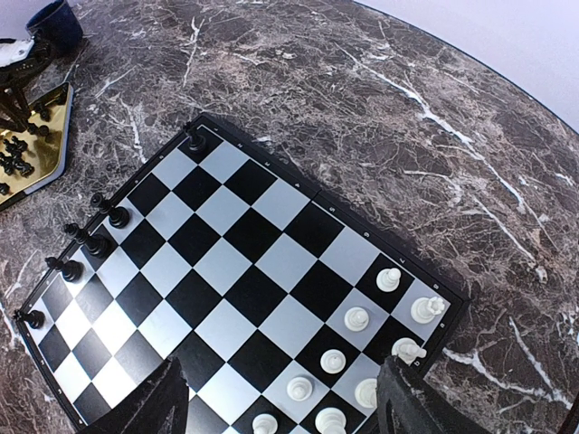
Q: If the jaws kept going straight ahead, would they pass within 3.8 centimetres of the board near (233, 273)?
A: no
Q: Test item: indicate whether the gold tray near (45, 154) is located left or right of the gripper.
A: left
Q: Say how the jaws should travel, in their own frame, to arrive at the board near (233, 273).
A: In the end effector's own frame, reaching the board near (233, 273) takes a move of 3.4 centimetres to the left, 4.0 centimetres down and 11.4 centimetres forward.
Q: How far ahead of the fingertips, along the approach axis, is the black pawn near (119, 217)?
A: 14.8 centimetres or so.
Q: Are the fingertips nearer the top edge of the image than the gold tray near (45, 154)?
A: No.
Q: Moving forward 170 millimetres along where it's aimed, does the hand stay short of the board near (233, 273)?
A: no
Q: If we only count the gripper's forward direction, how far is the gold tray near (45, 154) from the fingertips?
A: Estimated 25.2 centimetres.
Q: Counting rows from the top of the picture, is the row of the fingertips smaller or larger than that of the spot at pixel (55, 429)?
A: The row number is smaller for the fingertips.
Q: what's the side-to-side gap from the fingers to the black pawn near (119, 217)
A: For the black pawn near (119, 217): 13.5 centimetres to the left.
